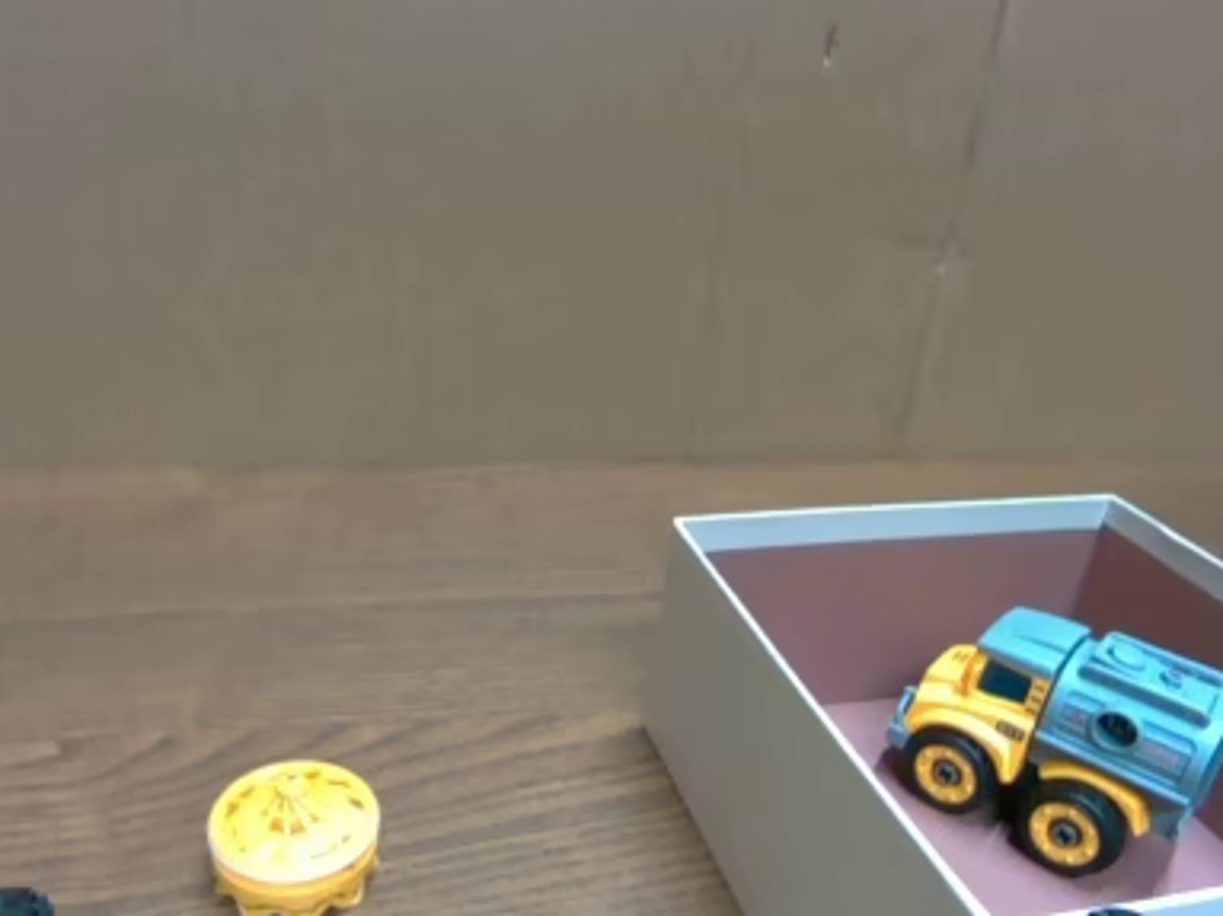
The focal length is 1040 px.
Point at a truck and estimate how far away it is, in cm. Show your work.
Location: (1064, 729)
Edge pixels: (1012, 832), (1112, 632)
Apparent span = √((1112 − 1012)² + (832 − 632)²) = 224 px
Physical span ≈ 7.7 cm
Distance = focal length × physical span / apparent span = 1040 × 7.7 / 224 = 35.8 cm
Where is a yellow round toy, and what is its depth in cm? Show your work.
Location: (298, 812)
Edge pixels: (209, 844), (375, 844)
Apparent span = 375 − 209 = 166 px
Physical span ≈ 4.9 cm
Distance = focal length × physical span / apparent span = 1040 × 4.9 / 166 = 30.7 cm
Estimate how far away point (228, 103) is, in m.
0.504
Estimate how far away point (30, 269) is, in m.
0.523
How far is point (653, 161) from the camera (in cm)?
55.7
